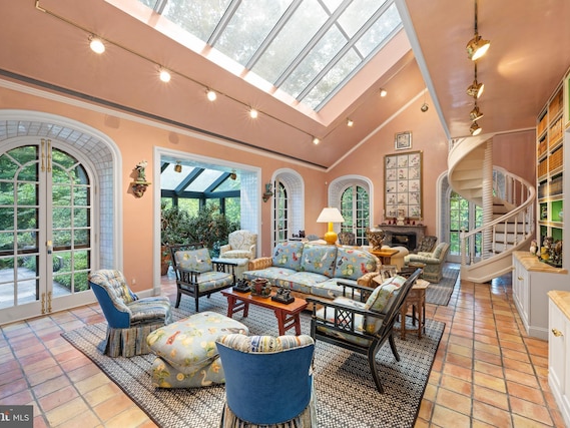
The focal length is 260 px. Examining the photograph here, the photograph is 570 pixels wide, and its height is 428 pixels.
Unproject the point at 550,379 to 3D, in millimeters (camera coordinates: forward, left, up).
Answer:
(2084, -2105, -1310)

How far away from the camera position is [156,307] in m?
2.78

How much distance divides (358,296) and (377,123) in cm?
615

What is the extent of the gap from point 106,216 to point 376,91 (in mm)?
5906

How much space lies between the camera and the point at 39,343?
9.38ft

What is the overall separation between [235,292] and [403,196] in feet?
20.4

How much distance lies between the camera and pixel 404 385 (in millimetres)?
2149

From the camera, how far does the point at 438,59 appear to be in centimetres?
252

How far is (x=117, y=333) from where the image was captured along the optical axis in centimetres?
256

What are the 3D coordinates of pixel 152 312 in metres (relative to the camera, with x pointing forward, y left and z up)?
(2.67, 1.35, -1.00)

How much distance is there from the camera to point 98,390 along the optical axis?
6.95 feet

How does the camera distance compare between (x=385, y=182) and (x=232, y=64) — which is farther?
(x=385, y=182)

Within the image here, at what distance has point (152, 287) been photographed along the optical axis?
4438 millimetres

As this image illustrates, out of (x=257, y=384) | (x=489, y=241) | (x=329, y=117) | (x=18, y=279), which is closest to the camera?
(x=257, y=384)

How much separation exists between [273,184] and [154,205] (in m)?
3.25

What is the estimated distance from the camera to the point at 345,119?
653cm

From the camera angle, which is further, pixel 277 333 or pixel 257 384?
pixel 277 333

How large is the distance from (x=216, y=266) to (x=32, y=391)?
2.57 meters

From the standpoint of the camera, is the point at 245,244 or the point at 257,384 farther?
the point at 245,244

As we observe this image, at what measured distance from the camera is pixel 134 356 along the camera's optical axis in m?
2.59

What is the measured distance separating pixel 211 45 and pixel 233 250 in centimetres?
395

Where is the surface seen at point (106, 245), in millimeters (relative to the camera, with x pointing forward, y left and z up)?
(4140, 2815, -489)

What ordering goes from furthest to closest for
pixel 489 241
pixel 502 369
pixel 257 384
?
1. pixel 489 241
2. pixel 502 369
3. pixel 257 384
